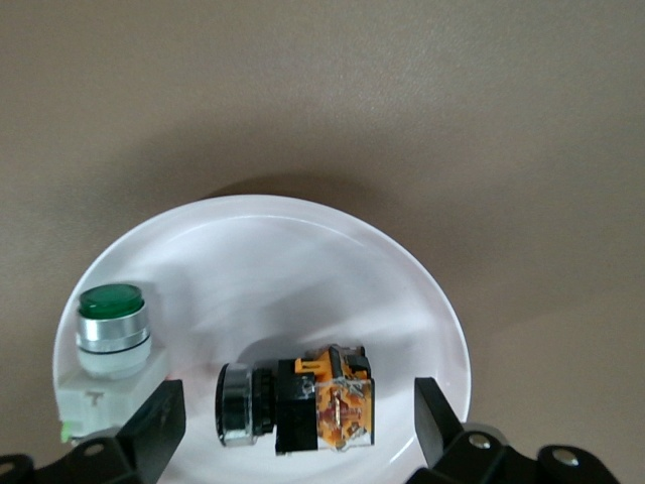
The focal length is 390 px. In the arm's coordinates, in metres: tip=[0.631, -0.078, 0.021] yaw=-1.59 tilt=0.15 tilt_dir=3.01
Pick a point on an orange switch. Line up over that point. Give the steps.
Orange switch: pixel (303, 408)
Where the gripper would land: (300, 375)
Error right in the image ≈ 0.001 m
Error up in the image ≈ -0.012 m
Image right, in the arm's axes = (cos(yaw), sin(yaw)) = (cos(-1.59), sin(-1.59)) = (-0.019, -1.000)
Image up, in the arm's axes = (-sin(yaw), cos(yaw)) = (1.000, -0.019)
Move = error right * image right + error up * image up = 0.001 * (-0.019, -1.000) + (-0.012) * (1.000, -0.019) = (-0.012, -0.001) m
Goal = tip + move = (0.631, -0.078) + (-0.012, -0.001) = (0.619, -0.079) m
Distance to move = sqrt((-0.012)^2 + (-0.001)^2) = 0.012 m
Already lined up (within 0.02 m)? 0.012 < 0.02, so yes
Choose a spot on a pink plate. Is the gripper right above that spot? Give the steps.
Pink plate: pixel (283, 262)
Where the gripper would land: (300, 375)
Error right in the image ≈ -0.008 m
Error up in the image ≈ 0.046 m
Image right, in the arm's axes = (cos(yaw), sin(yaw)) = (cos(-1.59), sin(-1.59)) = (-0.019, -1.000)
Image up, in the arm's axes = (-sin(yaw), cos(yaw)) = (1.000, -0.019)
Move = error right * image right + error up * image up = -0.008 * (-0.019, -1.000) + 0.046 * (1.000, -0.019) = (0.046, 0.007) m
Goal = tip + move = (0.631, -0.078) + (0.046, 0.007) = (0.677, -0.071) m
Distance to move = sqrt(0.046^2 + 0.007^2) = 0.047 m
Lined up (within 0.02 m)? 0.047 >= 0.02, so no
